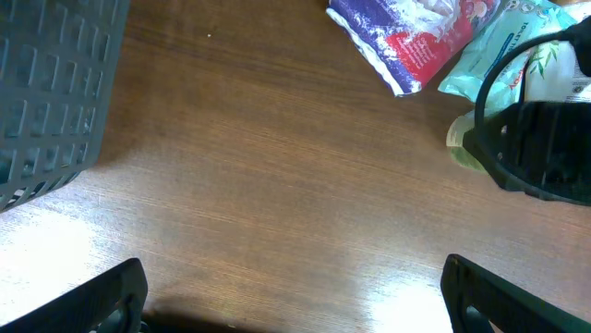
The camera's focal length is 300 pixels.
Operator: Move the end effector until it points at the dark grey slatted basket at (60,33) — how far in each direction, sideways and vertical?
Robot: 182 mm to the left, 64 mm up
Operator: Forward gap along the approach axis between gripper tips and the dark grey slatted basket?
Robot: 180 mm
